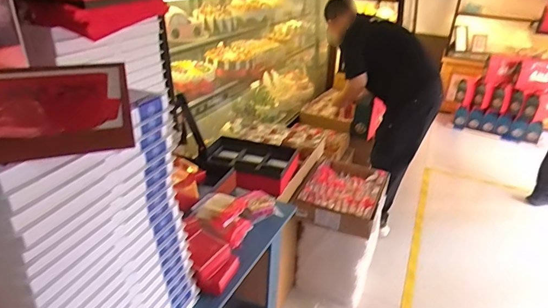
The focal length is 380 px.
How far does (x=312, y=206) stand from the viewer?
1.515 metres

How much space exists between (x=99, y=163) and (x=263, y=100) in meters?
1.965

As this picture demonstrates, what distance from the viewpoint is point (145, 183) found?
2.214 feet

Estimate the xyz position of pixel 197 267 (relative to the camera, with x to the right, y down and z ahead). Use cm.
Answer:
(-17.2, 25.6, 86.5)

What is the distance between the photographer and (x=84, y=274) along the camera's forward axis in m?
0.575

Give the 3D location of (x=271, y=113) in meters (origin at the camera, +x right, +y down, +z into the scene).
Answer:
(-0.016, -0.256, 2.435)

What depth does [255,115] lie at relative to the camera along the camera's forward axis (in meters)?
2.371

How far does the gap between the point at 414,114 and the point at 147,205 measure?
5.221 ft

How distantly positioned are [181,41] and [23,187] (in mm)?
1376

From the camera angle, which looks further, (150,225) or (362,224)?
(362,224)

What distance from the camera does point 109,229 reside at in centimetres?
61.3

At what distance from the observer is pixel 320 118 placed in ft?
8.534

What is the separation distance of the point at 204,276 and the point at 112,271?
0.938 ft

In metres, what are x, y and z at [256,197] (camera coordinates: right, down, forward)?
(-0.055, 0.133, 1.169)

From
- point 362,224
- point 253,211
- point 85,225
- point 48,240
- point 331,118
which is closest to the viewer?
point 48,240

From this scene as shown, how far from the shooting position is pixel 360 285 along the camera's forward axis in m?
1.797

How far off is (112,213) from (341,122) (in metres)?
2.089

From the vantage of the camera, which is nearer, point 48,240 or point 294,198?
point 48,240

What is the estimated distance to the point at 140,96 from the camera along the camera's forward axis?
67.4 cm

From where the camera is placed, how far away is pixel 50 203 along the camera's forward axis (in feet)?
1.605

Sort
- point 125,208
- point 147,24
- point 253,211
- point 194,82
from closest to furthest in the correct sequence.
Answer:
point 125,208 → point 147,24 → point 253,211 → point 194,82

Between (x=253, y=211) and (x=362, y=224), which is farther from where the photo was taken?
(x=362, y=224)

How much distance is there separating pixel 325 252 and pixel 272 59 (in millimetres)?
1196
